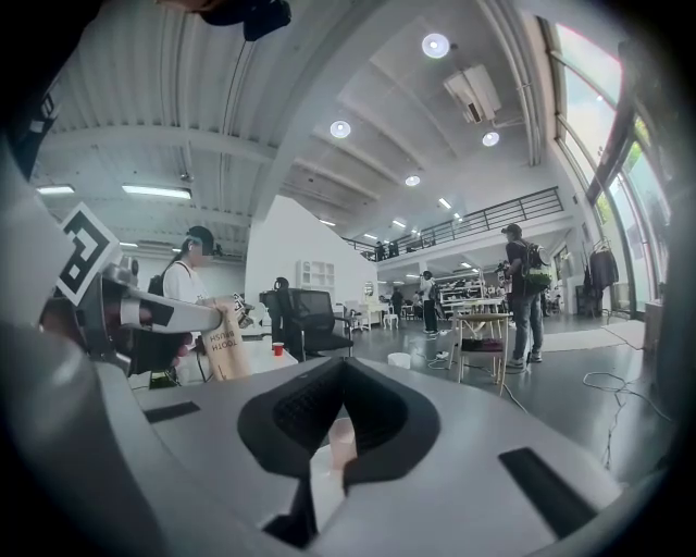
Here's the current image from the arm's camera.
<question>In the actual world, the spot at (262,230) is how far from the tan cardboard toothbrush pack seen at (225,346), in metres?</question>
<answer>3.52 m</answer>
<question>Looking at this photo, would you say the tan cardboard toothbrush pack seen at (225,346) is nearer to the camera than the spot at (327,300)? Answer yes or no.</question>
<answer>yes</answer>
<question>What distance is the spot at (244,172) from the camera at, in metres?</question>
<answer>1.89 m</answer>
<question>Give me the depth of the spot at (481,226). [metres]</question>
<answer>4.04 m</answer>
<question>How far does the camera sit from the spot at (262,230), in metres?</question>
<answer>3.12 m</answer>
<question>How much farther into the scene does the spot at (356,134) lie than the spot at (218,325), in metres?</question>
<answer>4.24 m</answer>
